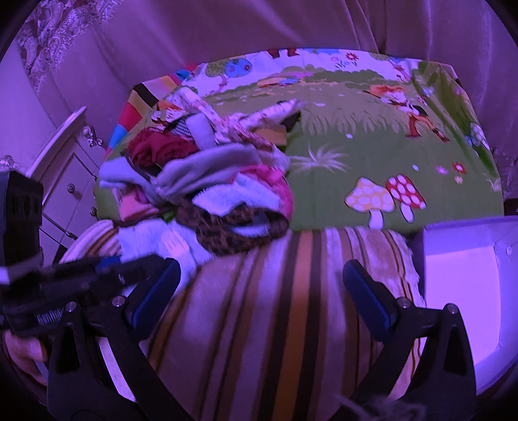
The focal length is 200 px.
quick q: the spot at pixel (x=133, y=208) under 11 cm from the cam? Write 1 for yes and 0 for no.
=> 0
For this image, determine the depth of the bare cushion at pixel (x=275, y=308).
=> 11.1 cm
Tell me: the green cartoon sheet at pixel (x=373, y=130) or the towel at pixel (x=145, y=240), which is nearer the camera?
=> the towel
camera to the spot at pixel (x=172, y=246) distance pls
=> 13.8 cm
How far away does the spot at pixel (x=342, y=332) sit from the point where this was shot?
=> 8.8 cm
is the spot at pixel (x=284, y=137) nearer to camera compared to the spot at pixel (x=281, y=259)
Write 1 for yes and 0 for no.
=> 0
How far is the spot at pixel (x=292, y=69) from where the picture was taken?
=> 53.9 cm
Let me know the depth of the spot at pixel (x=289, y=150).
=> 29.6 cm
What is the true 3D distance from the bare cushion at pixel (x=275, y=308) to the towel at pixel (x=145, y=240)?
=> 11.1 cm
